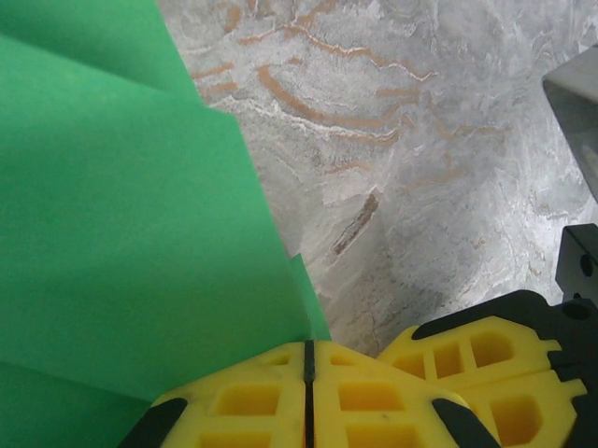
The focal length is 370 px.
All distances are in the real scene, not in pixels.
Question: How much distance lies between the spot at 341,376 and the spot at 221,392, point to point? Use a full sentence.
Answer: Measured in 3D, the distance from the spot at 341,376 to the spot at 221,392 is 1 inch.

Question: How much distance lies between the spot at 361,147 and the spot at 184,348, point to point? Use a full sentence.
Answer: Measured in 3D, the distance from the spot at 361,147 to the spot at 184,348 is 3 inches.

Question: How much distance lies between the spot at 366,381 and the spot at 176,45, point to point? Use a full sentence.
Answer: Measured in 3D, the distance from the spot at 366,381 to the spot at 176,45 is 3 inches.

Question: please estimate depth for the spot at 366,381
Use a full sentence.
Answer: The photo places the spot at 366,381 at a depth of 3 inches.

